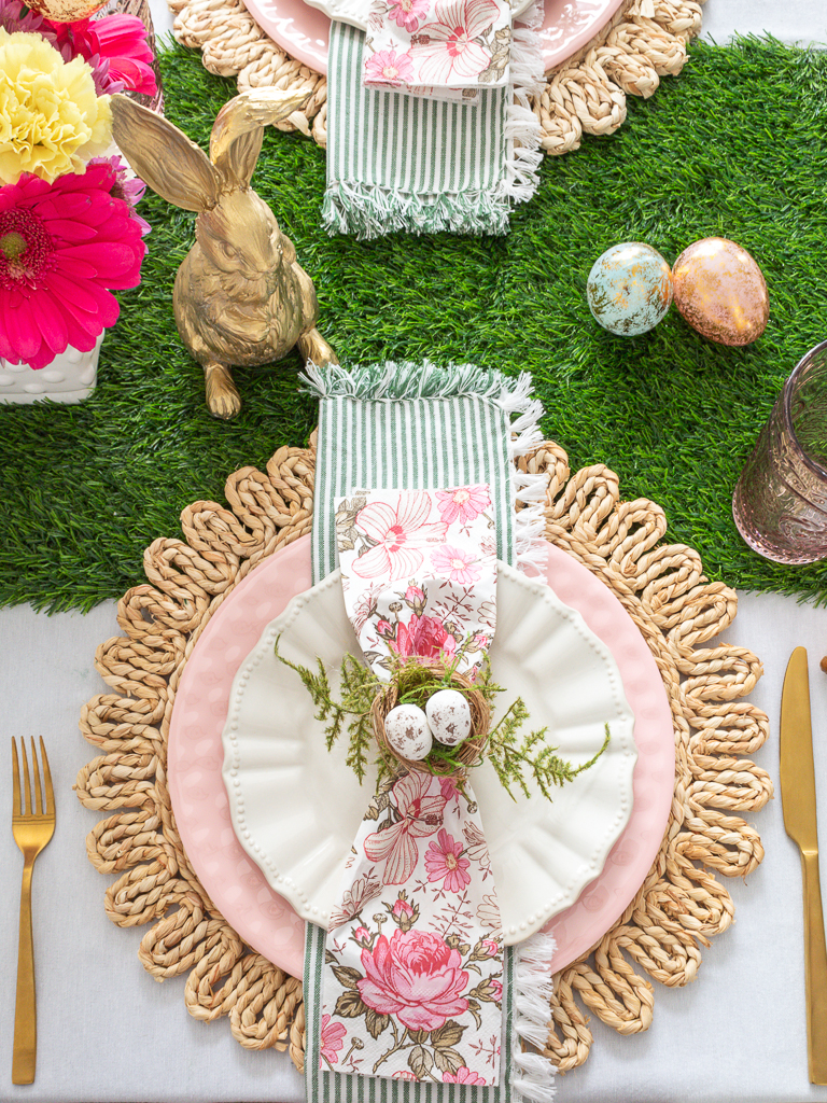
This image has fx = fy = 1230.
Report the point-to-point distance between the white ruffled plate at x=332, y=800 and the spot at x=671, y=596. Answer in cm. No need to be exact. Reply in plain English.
Roughly 23 cm.
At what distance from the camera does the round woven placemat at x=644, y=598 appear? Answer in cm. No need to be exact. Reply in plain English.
Approximately 72 cm.
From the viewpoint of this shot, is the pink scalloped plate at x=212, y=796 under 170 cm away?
Yes.
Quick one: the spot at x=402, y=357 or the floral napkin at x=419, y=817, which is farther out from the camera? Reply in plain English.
That would be the spot at x=402, y=357.
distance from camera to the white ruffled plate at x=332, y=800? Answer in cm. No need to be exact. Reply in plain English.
It's 68 cm away.
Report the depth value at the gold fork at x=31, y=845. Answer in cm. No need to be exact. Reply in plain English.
I'd say 69 cm.
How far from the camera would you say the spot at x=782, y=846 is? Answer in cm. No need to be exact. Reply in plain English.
The camera is 70 cm from the spot at x=782, y=846.
